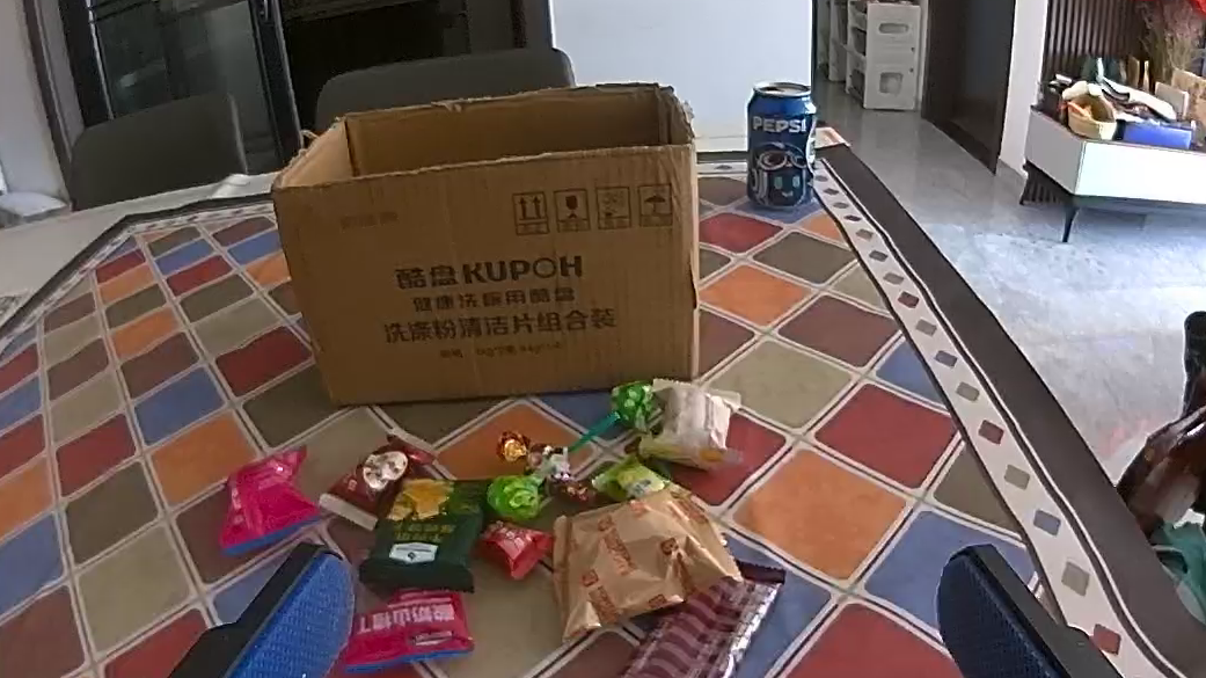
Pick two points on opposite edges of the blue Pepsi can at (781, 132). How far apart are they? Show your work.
True span: about 11.6 cm
Endpoints: (781, 82), (781, 209)
Apparent span = 209 - 82 = 127 px
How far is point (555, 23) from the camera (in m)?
1.488
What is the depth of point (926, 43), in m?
3.317
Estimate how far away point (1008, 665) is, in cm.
7.9
